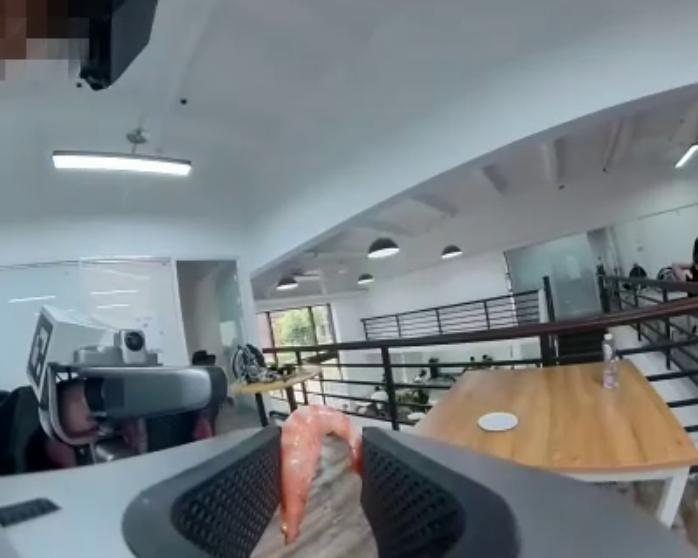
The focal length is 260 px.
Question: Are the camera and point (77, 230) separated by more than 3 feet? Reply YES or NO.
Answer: YES

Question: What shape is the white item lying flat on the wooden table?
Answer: Round and flat, like a disc.

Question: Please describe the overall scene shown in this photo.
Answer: The photo shows a bright indoor space with white walls, an upper level bordered by dark railings, and several hanging lamps. In the foreground, a gripper with dark, textured fingers holds a pink and orange shrimp-like item. A wooden table stands to the right, and another gripper-like device with a camera mounted on it is visible to the left.

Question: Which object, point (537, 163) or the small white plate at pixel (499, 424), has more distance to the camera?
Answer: Point (537, 163)

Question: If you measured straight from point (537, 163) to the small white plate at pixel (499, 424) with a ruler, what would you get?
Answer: About 17.7 feet

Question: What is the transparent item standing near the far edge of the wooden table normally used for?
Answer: Holding drinking water or another beverage.

